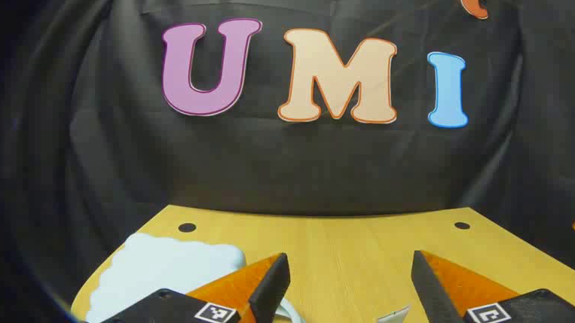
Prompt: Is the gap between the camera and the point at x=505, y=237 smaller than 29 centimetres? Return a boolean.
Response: False

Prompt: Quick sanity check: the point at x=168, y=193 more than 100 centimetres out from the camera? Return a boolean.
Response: False

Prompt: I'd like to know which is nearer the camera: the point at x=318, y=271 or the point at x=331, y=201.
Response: The point at x=318, y=271

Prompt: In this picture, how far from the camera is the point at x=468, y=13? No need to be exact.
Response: 49 centimetres

